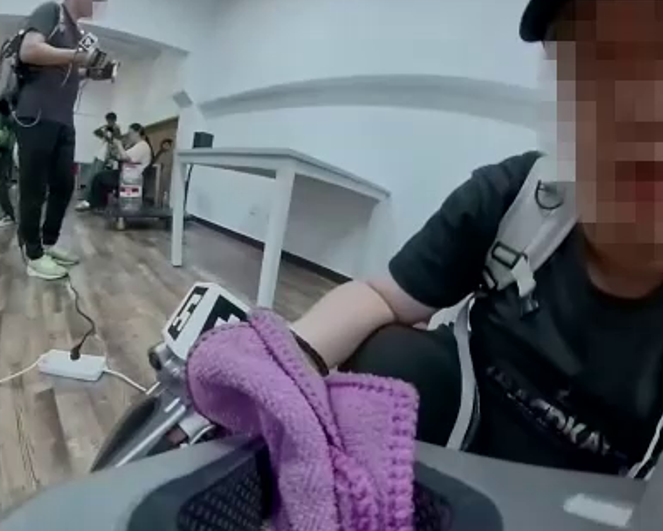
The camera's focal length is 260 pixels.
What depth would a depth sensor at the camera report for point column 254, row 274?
1.782m
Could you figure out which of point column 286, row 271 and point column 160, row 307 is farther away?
point column 286, row 271
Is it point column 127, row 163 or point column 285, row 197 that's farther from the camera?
point column 127, row 163
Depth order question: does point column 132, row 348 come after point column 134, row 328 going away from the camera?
no
